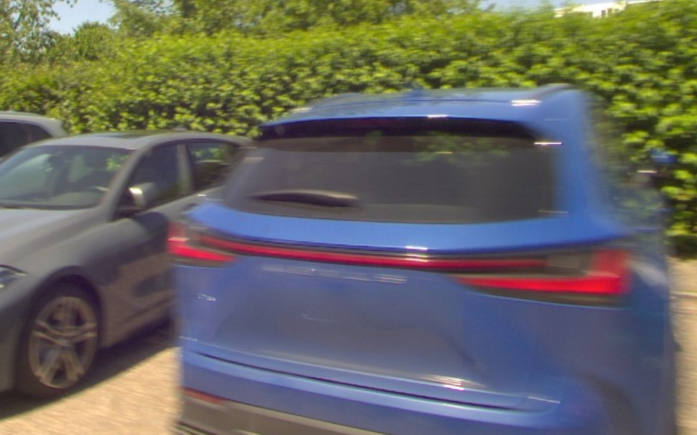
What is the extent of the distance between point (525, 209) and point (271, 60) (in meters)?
6.97

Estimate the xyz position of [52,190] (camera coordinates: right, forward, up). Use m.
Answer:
(-2.58, 5.78, 0.21)

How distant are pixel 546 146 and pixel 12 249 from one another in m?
2.78

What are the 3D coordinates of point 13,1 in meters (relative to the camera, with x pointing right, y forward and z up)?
(-12.07, 23.17, 7.47)

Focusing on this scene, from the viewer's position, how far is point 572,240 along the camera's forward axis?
7.12ft

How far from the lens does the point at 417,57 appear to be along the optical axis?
7917 millimetres

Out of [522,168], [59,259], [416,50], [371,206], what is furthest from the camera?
[416,50]

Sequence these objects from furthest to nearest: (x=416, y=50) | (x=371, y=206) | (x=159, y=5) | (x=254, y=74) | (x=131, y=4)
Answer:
(x=159, y=5) → (x=131, y=4) → (x=254, y=74) → (x=416, y=50) → (x=371, y=206)

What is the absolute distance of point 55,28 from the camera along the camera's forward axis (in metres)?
25.7

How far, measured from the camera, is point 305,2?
12.2 metres

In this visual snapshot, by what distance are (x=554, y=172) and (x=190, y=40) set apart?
8037 mm

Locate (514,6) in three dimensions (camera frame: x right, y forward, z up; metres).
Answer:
(1.74, 7.79, 2.18)

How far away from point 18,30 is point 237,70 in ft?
68.0

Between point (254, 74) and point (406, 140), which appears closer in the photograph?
point (406, 140)

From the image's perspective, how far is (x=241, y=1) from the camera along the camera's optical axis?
12674 millimetres

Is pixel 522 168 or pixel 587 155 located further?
pixel 587 155

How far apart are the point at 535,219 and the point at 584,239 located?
14 cm

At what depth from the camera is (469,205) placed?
2.83 metres

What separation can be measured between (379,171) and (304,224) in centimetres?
33

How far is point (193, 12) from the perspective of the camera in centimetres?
1171

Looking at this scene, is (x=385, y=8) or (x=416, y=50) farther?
(x=385, y=8)

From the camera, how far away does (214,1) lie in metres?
10.9

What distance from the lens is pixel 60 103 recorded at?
10317mm
